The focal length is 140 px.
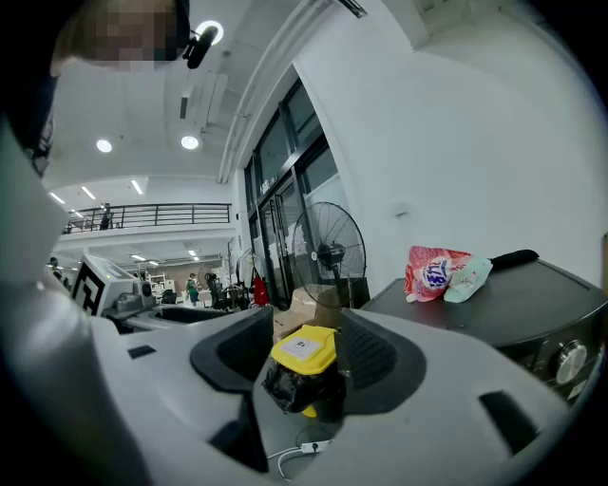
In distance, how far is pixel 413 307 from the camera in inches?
12.37

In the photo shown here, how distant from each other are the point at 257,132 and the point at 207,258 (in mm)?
4338

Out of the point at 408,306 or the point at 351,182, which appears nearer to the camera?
the point at 408,306

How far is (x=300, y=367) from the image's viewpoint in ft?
1.75

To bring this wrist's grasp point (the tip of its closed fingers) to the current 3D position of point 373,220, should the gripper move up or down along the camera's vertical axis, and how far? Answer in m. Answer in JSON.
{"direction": "up", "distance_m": 0.195}

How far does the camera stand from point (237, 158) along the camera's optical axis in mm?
4094

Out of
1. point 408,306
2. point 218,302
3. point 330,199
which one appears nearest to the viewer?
point 408,306

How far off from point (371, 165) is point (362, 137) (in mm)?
283

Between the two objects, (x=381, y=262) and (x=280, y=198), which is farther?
(x=280, y=198)

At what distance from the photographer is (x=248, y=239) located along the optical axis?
4204mm

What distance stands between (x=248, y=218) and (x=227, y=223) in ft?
3.48

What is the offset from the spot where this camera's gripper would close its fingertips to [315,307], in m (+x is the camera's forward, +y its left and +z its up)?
(1.195, -0.110, -0.605)

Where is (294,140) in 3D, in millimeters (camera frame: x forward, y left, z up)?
(2398, 195, 1879)

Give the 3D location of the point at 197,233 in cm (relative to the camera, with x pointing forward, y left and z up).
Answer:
(406.7, 358.5, 21.0)

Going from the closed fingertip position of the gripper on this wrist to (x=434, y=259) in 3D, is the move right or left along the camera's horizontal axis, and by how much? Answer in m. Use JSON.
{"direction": "right", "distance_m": 0.416}

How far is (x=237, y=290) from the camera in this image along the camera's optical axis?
3072 mm

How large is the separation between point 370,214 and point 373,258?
0.34m

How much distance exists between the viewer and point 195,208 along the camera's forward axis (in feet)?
13.74

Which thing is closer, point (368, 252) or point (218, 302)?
point (368, 252)

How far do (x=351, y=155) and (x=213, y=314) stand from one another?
1359 mm

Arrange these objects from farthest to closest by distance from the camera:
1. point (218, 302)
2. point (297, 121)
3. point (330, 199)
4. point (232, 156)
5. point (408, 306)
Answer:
point (232, 156)
point (218, 302)
point (297, 121)
point (330, 199)
point (408, 306)

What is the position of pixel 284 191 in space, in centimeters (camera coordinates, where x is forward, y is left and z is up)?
(267.4, 40.2, 93.8)

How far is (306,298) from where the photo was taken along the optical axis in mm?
1483

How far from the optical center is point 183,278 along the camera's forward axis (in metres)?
3.80

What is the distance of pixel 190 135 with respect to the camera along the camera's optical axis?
2.87 metres

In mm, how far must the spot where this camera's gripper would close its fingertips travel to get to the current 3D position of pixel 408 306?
401

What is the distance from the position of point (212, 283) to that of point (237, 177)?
3559mm
